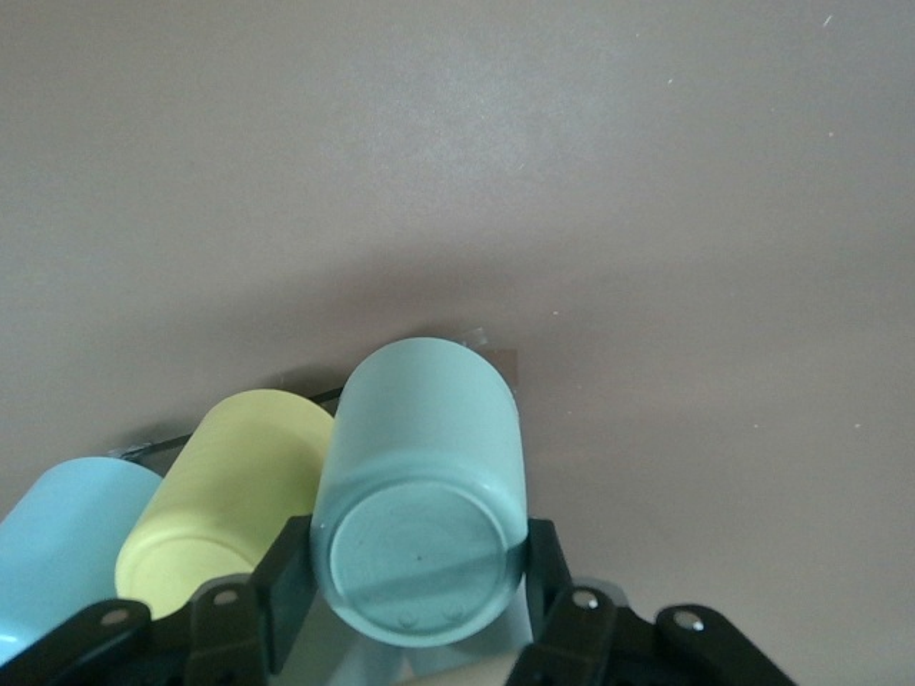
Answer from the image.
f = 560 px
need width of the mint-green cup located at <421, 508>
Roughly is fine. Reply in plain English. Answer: The mint-green cup located at <421, 508>: about 2 in.
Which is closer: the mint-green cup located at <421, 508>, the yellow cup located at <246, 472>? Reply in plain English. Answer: The mint-green cup is the nearer one.
